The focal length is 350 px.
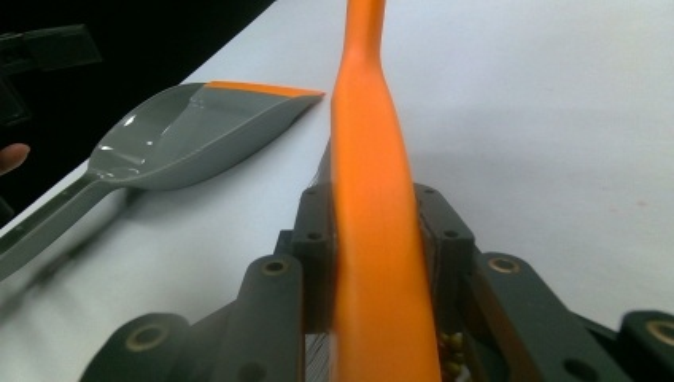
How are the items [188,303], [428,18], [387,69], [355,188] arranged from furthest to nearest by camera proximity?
[428,18] > [387,69] > [188,303] > [355,188]

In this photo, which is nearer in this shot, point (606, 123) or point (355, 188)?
point (355, 188)

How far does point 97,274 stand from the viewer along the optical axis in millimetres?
222

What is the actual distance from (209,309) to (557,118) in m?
0.186

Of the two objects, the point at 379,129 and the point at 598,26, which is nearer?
the point at 379,129

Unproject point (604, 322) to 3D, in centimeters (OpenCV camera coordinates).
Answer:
(7.5, 3.7, 9.6)

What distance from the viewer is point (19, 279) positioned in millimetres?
261

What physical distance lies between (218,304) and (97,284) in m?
0.107

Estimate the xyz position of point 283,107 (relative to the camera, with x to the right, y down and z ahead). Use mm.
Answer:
(-35, -57, 233)

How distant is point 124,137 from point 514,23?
0.317 metres

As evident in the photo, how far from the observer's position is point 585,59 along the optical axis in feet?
0.574

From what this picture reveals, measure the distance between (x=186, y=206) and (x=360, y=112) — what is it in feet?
0.567

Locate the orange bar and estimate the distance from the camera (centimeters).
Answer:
[374, 239], 8.0 centimeters

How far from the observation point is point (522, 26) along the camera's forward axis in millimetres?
217

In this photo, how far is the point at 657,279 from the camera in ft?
0.336

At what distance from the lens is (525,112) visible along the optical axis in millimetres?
167

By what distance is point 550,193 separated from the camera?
0.134 m

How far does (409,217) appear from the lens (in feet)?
0.277
